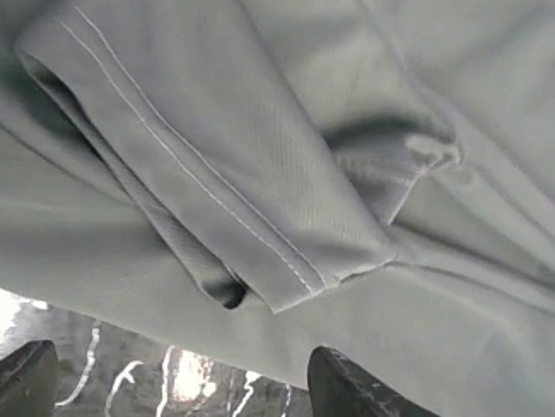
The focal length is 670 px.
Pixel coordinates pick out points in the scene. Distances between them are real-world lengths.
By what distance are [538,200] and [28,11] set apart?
9.89 inches

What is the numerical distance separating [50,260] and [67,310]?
2.0 centimetres

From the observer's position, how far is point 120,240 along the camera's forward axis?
225 millimetres

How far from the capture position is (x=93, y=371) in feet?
0.768

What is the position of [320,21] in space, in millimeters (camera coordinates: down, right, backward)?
(-65, 14, -243)

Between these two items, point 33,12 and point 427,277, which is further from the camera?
point 427,277

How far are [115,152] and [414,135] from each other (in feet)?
0.407

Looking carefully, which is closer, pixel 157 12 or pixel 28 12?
pixel 28 12

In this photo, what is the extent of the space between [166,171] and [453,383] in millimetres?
207

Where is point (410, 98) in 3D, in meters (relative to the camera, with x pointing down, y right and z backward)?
(-0.042, 0.051, -0.274)

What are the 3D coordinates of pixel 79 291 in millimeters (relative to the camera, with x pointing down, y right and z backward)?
(28, -68, -222)

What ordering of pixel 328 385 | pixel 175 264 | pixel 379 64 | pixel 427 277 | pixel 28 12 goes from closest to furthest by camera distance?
pixel 328 385
pixel 28 12
pixel 175 264
pixel 379 64
pixel 427 277

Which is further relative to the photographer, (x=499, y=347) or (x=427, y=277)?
(x=499, y=347)

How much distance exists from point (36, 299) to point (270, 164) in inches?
3.64

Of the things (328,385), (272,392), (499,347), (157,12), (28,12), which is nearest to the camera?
(328,385)

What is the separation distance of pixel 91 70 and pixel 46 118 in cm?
2.0

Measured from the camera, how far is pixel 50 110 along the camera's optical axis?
7.86 inches

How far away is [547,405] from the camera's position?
1.320ft

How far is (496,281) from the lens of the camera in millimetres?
338

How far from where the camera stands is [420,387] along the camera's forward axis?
1.101ft

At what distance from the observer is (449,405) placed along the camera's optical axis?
0.353 metres

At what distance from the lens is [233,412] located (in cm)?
27.7

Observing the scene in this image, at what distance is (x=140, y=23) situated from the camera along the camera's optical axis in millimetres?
208
